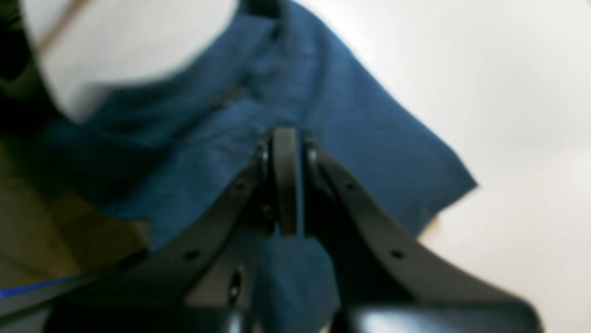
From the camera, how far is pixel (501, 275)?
213 millimetres
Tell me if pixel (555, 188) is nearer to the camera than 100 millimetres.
no
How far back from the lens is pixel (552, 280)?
219 millimetres
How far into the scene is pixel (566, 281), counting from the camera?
220 millimetres
